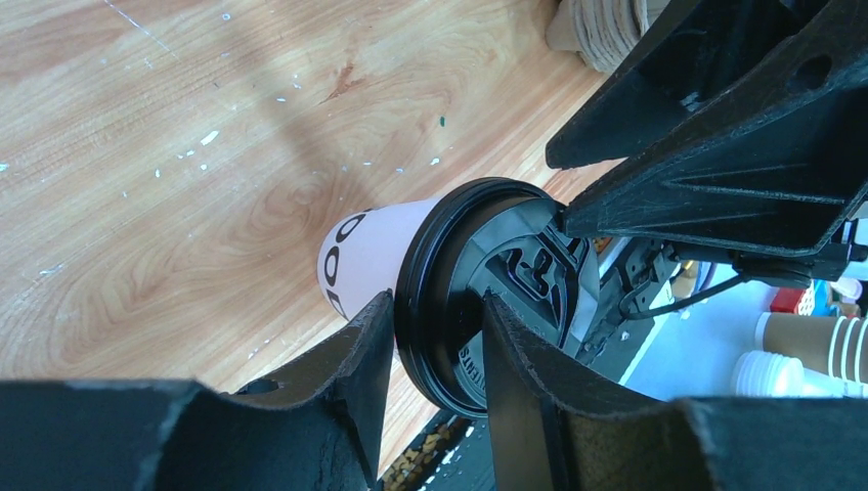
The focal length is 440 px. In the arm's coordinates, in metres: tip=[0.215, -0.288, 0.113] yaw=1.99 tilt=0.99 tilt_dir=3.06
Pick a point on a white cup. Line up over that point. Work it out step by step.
White cup: at (369, 239)
Going straight down, the gripper lands at: (437, 301)
Gap right in the image ≈ 0.001 m
Gap up in the image ≈ 0.019 m
Image right, in the arm's axes = (cos(yaw), sin(yaw)) = (cos(1.99), sin(1.99)) = (-0.407, 0.913)
Image up, in the arm's axes = (-sin(yaw), cos(yaw)) = (-0.913, -0.407)
Move = gap right * image right + gap up * image up = 0.001 * (-0.407, 0.913) + 0.019 * (-0.913, -0.407) = (-0.018, -0.007) m
Target = tip + move = (0.215, -0.288) + (-0.018, -0.007) = (0.197, -0.295) m
Distance to move = sqrt((-0.018)^2 + (-0.007)^2) = 0.019 m
Lined up to begin with (within 0.02 m)? 0.019 < 0.02, so yes
